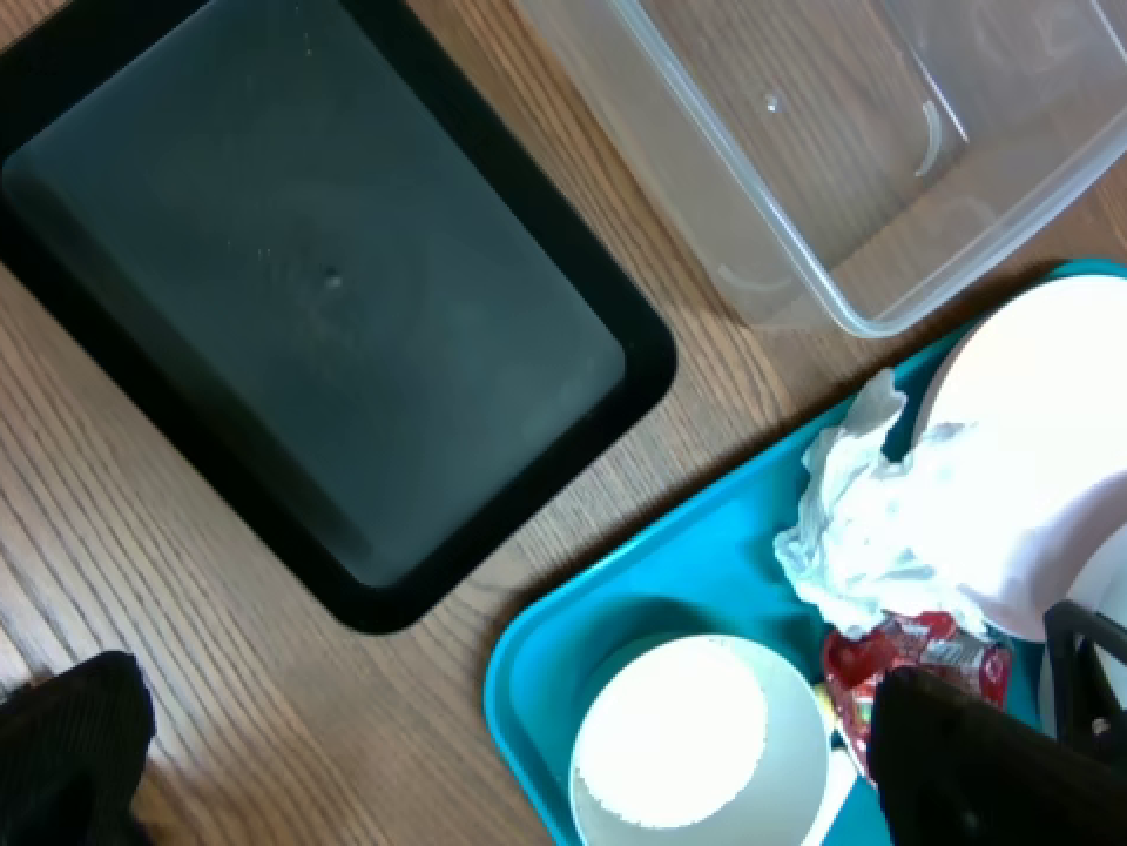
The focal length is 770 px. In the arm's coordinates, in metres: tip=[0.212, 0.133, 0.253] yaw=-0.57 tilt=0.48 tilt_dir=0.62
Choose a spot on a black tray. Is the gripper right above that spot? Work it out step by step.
Black tray: pixel (386, 447)
Going straight down, the gripper lands at: (404, 489)
Error right in the picture ≈ -0.008 m
Error up in the picture ≈ 0.018 m
Picture right, in the arm's axes = (cos(yaw), sin(yaw)) = (cos(-0.57), sin(-0.57)) = (0.842, -0.540)
Picture up, in the arm's axes = (-sin(yaw), cos(yaw)) = (0.540, 0.842)
Move = error right × picture right + error up × picture up = -0.008 × (0.842, -0.540) + 0.018 × (0.540, 0.842) = (0.003, 0.019) m
New position = tip + move = (0.212, 0.133) + (0.003, 0.019) = (0.215, 0.152) m
Length of the move = √(0.003² + 0.019²) = 0.019 m
Lined up (within 0.02 m)? 0.019 < 0.02, so yes
